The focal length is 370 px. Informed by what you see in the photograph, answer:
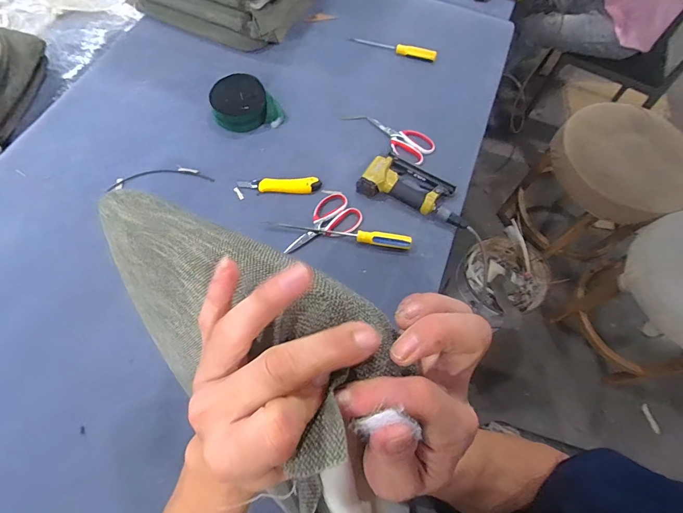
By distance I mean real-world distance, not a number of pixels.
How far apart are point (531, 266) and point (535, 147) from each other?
760mm

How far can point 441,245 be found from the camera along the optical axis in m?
0.80

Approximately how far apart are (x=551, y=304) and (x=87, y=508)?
1.43 m

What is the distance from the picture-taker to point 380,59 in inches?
40.52

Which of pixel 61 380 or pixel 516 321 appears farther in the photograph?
pixel 516 321

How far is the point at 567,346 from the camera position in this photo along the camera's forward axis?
1383 millimetres

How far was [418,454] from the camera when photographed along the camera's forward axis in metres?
0.20

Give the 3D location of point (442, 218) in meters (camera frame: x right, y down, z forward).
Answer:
(0.221, -0.084, 0.815)

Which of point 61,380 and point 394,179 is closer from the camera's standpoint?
point 61,380

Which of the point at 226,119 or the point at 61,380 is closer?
the point at 61,380

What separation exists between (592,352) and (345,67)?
1300mm

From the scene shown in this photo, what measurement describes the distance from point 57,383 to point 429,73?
3.538ft

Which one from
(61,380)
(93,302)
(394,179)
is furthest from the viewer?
(394,179)

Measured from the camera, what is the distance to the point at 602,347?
1.20 m

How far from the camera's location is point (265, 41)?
0.97 m

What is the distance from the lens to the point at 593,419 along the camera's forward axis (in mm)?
1307

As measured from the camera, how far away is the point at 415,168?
859mm

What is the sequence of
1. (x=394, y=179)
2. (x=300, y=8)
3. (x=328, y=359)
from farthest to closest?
(x=300, y=8)
(x=394, y=179)
(x=328, y=359)

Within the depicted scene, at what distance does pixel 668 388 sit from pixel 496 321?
70.0cm

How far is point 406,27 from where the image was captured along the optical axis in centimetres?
105.5

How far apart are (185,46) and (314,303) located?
110.3 cm

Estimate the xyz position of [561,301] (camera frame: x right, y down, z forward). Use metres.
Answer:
(0.802, 0.164, 1.353)

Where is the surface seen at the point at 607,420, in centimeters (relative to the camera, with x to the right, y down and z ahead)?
(93.6, 57.6, 130.6)
